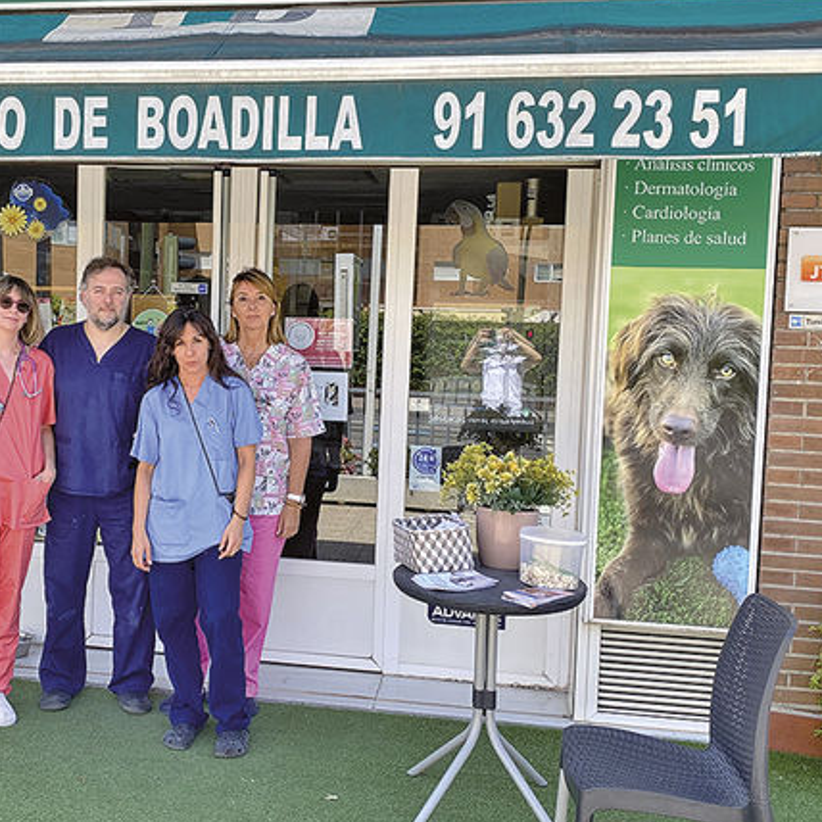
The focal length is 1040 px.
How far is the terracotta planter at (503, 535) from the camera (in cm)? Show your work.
Endpoints: (474, 518), (540, 518)
Real size ≈ 24.6 cm
Size in the image = 540 − 474 = 66 px
Depth = focal length × real size / size in the image = 1040 × 24.6 / 66 = 387.6 cm
